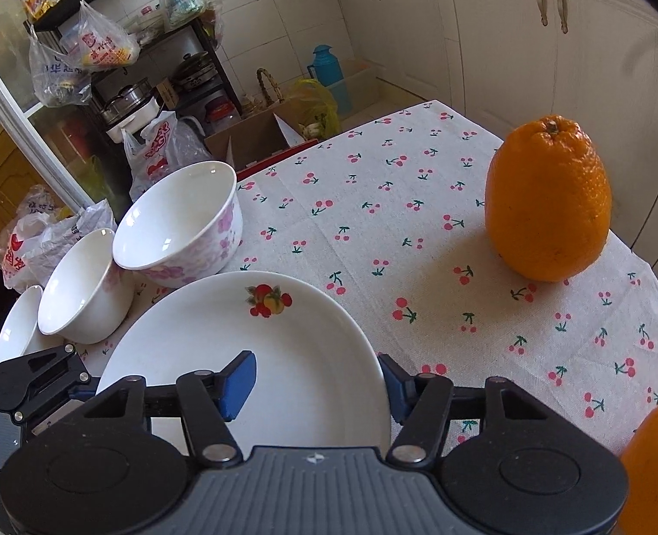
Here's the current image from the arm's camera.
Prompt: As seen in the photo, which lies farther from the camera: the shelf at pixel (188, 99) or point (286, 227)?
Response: The shelf at pixel (188, 99)

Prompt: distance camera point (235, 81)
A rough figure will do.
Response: About 140 centimetres

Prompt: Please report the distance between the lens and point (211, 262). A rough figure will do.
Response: About 21 centimetres

